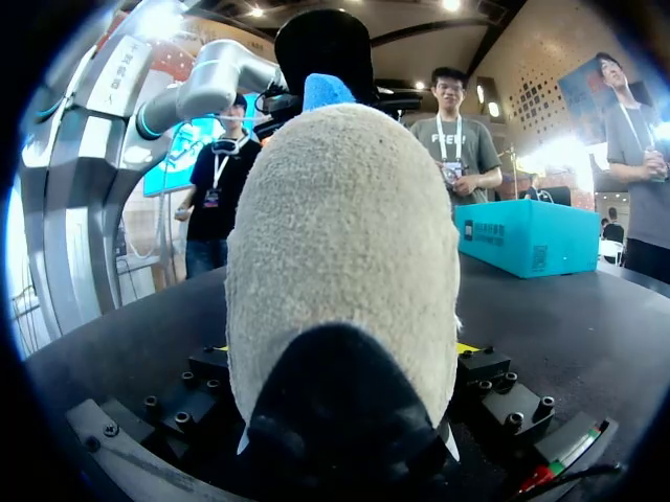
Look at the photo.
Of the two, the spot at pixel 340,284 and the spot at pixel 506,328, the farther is the spot at pixel 506,328.
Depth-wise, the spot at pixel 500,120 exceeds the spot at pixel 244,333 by 152.5 inches.
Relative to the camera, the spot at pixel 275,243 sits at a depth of 1.9 inches.
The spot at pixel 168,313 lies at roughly 8.1 inches from the camera.
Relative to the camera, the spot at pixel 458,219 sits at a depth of 24.0 inches.
